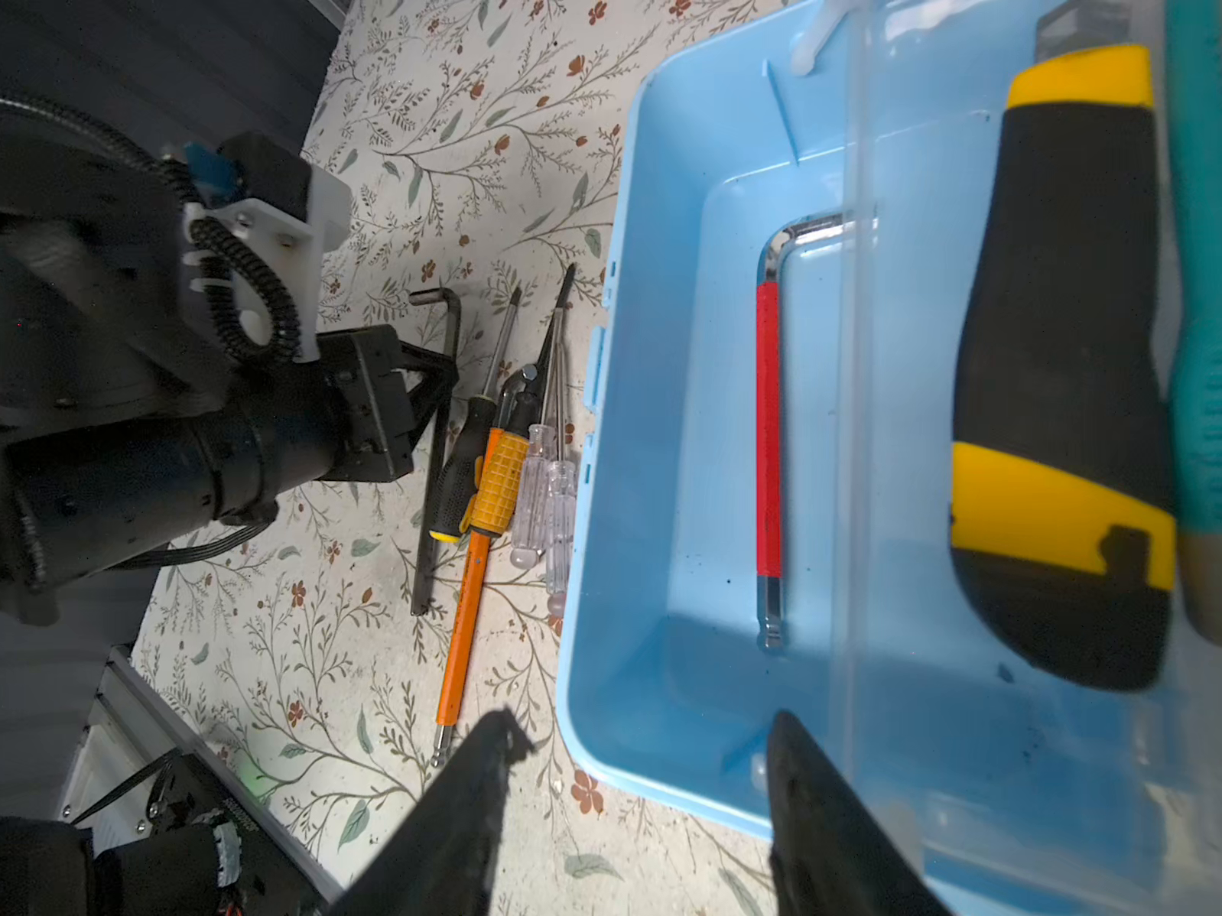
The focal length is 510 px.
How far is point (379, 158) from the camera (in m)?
0.477
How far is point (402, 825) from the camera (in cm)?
6.8
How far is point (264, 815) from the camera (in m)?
0.350
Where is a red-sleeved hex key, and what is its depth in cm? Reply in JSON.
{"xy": [768, 430], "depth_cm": 22.7}
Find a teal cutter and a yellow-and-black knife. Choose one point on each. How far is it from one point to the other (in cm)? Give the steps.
Teal cutter: pixel (1218, 318), depth ≈ 10.6 cm
Yellow-and-black knife: pixel (1060, 399), depth ≈ 11.1 cm
Gap across the image ≈ 3.2 cm
Depth gap = 11.1 − 10.6 = 0.5 cm
Straight-line distance = √(gap across the image² + depth gap²) = √(3.2² + 0.5²) = 3.2 cm
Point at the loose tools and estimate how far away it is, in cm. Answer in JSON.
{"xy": [537, 494], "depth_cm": 28.2}
